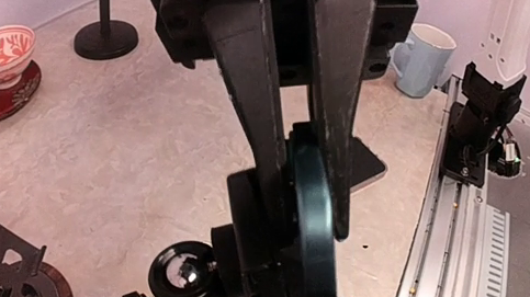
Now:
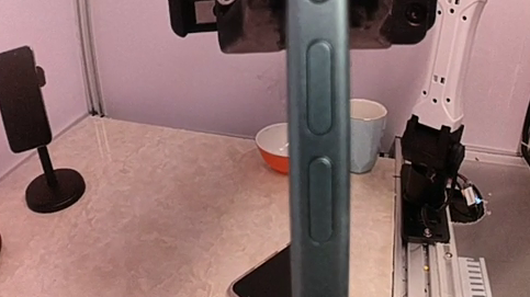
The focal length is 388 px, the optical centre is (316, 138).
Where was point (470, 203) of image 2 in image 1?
[508, 159]
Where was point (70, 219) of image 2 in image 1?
[116, 70]
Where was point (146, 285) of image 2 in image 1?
[182, 147]
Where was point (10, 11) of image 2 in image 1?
out of view
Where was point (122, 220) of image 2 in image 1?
[170, 81]
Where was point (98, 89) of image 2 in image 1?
out of view
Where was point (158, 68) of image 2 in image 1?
out of view
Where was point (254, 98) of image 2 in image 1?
out of view
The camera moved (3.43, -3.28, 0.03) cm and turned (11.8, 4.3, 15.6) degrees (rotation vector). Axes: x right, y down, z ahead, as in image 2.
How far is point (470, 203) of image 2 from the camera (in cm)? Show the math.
Match in image 1: (508, 159)
Lens distortion: too large to triangulate
Estimated depth ≈ 59.2 cm
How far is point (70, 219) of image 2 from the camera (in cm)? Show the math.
Match in image 1: (116, 70)
Lens distortion: too large to triangulate
Estimated depth ≈ 50.2 cm
